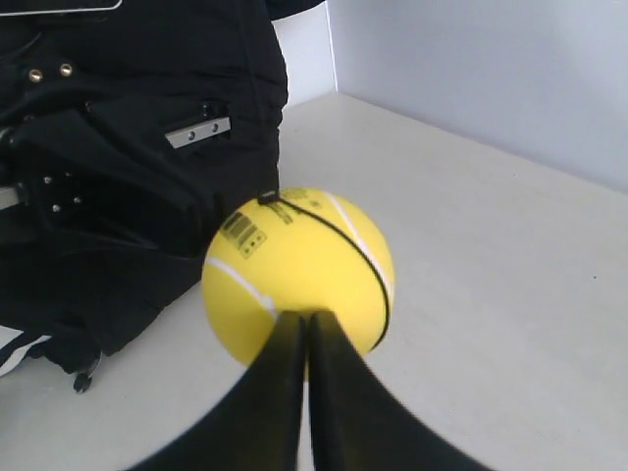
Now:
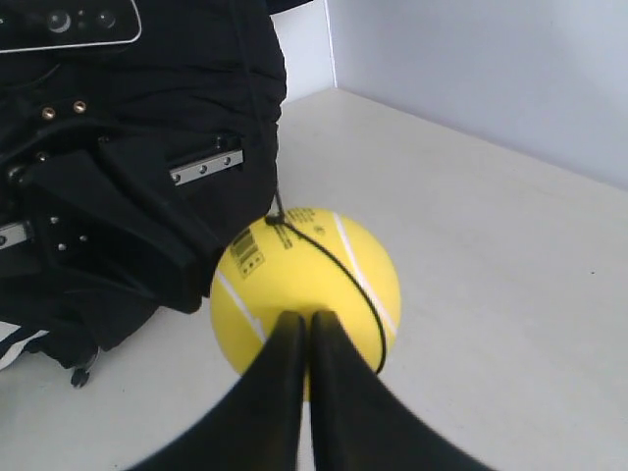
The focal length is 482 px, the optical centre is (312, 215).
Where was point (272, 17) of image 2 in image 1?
[273, 22]
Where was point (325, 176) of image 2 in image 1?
[326, 180]
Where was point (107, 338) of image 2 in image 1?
[109, 342]
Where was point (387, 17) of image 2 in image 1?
[387, 22]
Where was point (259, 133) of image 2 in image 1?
[260, 138]
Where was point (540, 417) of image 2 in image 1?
[541, 421]
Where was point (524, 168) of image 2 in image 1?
[525, 171]
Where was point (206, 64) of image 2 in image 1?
[207, 70]
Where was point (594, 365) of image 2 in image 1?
[595, 368]
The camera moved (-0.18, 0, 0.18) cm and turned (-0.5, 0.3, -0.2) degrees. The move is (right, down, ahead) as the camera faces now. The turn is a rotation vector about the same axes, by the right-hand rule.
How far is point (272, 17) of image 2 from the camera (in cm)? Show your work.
Same point in image 1: (273, 22)
Lens distortion: small
With the camera's turn undone = (273, 22) rotated by (0.5, -0.3, 0.2) degrees = (271, 17)
Shift in x = 271 - 272 = -1 px, too small to triangulate
Depth by eye ≈ 98.5 cm
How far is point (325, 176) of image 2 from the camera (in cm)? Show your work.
Same point in image 1: (326, 180)
Lens distortion: small
With the camera's turn undone = (326, 180) rotated by (0.5, -0.3, 0.2) degrees = (324, 176)
Shift in x = 324 - 325 = -1 px, too small to triangulate
Depth by eye ≈ 72.6 cm
